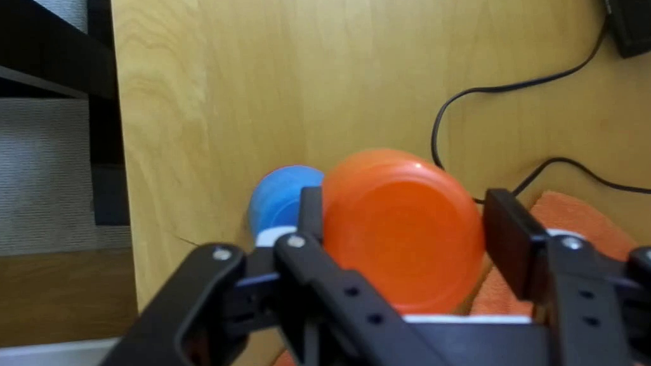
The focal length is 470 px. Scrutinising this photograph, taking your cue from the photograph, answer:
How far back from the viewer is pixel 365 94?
390 mm

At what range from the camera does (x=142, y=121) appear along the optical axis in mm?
368

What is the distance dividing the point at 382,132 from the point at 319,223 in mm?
270

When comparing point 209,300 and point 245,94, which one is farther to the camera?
point 245,94

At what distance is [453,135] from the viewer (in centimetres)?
40.3

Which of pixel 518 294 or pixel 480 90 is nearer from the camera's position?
pixel 518 294

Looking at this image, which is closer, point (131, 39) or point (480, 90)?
point (131, 39)

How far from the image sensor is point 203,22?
1.203 feet

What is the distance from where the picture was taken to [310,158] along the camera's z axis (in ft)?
1.274

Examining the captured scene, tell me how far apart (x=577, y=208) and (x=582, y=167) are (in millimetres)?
40

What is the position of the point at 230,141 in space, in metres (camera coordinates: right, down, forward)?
(-0.078, -0.034, 0.378)

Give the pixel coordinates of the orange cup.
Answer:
[403,241]

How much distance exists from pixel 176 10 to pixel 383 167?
27.9 centimetres

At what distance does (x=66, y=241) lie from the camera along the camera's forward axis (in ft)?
3.688

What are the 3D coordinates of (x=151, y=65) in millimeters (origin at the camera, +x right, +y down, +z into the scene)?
(-138, -93, 365)

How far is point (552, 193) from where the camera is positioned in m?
0.406

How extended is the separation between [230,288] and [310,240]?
25 millimetres

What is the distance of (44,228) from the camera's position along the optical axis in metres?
1.114
